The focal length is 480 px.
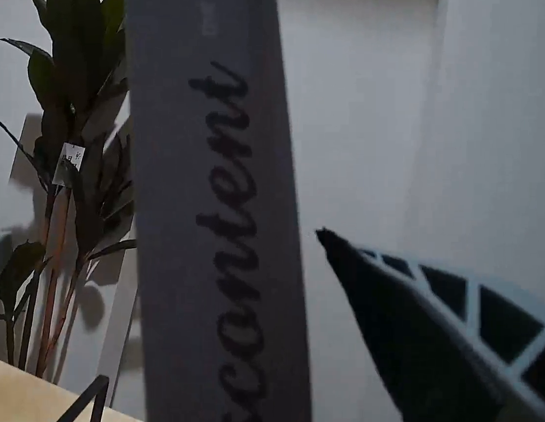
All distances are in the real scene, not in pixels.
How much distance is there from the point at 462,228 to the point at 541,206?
21.6 centimetres

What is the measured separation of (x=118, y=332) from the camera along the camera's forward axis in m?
1.60

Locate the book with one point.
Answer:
[208,165]

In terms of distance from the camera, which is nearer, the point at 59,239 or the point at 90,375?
the point at 59,239

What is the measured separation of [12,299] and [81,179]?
0.40 m

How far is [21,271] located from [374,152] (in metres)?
1.10

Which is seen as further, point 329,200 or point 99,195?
point 329,200

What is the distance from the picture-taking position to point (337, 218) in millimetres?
1581

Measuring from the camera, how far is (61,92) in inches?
49.78

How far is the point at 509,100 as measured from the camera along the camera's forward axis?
1.35 m

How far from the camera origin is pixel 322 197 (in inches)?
62.53

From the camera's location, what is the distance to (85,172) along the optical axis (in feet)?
4.55

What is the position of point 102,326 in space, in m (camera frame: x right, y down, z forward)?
(-0.520, 0.380, 1.498)

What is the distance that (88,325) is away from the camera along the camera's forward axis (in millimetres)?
1501

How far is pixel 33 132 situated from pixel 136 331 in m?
0.78

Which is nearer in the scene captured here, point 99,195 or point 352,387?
point 99,195

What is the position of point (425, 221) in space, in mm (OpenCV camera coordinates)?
(415, 33, 1377)

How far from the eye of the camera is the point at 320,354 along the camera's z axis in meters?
1.58
